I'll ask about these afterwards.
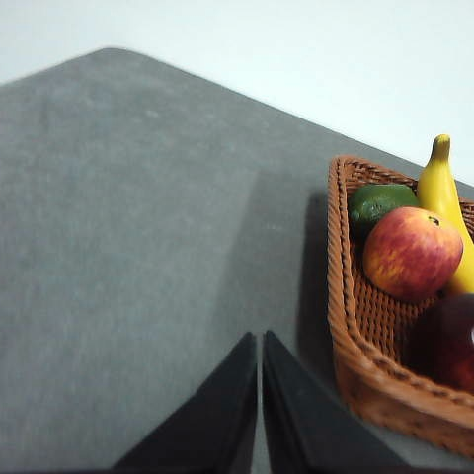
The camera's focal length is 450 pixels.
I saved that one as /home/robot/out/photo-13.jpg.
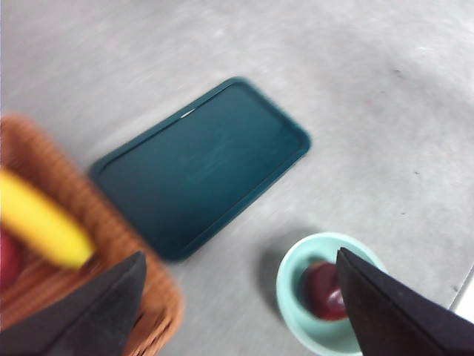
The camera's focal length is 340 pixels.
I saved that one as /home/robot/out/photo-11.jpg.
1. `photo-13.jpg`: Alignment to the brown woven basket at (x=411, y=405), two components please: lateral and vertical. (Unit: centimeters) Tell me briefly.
Move the gripper 7.0 cm right and 7.8 cm down.
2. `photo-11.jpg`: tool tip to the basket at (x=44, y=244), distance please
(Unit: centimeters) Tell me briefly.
Estimated at 27.6 cm.
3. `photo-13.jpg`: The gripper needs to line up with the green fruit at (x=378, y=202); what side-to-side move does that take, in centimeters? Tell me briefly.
10.2 cm right.
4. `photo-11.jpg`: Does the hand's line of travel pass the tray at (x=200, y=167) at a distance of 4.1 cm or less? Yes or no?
No
